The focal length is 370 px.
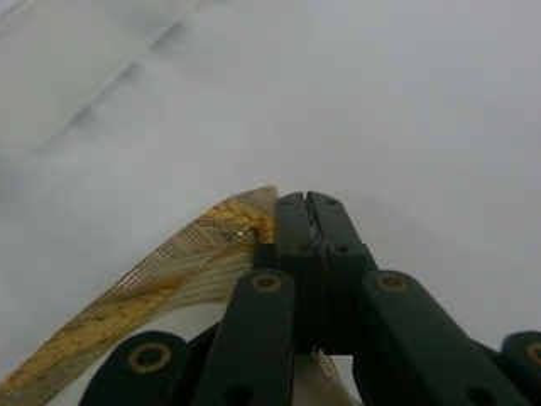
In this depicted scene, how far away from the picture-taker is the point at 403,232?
0.124 m

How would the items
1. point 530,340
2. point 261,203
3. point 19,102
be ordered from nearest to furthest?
1. point 530,340
2. point 261,203
3. point 19,102

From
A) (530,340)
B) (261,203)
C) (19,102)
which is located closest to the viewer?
(530,340)

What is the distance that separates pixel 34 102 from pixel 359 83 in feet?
0.404

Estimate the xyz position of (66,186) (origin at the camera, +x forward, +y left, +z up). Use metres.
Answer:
(0.129, 0.071, 0.006)

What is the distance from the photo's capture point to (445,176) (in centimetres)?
13.0

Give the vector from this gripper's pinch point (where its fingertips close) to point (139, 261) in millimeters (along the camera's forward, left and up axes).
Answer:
(0, 50, -11)

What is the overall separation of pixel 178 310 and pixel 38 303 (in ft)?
0.182

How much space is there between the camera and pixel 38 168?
0.131 m

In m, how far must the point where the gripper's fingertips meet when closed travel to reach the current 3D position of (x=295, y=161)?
0.029

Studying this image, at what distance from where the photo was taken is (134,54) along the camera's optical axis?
0.144 metres

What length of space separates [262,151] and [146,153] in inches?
1.65

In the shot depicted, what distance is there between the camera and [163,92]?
139 millimetres

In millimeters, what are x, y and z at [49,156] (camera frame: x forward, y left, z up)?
(132, 79, 17)

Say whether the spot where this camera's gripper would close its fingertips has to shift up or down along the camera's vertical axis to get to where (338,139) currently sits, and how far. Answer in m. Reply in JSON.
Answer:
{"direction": "up", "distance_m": 0.030}

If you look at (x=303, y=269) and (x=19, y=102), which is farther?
(x=19, y=102)

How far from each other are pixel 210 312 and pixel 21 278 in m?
0.070

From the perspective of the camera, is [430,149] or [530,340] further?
[430,149]

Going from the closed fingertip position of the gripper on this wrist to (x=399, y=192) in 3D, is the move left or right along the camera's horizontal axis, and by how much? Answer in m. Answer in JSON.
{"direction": "right", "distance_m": 0.036}

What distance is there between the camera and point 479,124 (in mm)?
135

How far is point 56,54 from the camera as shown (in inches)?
5.67

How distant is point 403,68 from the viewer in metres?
0.143

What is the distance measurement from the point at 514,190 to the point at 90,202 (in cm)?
14.8

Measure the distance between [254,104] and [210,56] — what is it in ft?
0.090

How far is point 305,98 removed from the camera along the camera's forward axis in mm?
139

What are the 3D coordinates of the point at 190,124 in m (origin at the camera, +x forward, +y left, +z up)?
(0.136, 0.030, 0.029)

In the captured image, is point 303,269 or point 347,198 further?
point 347,198
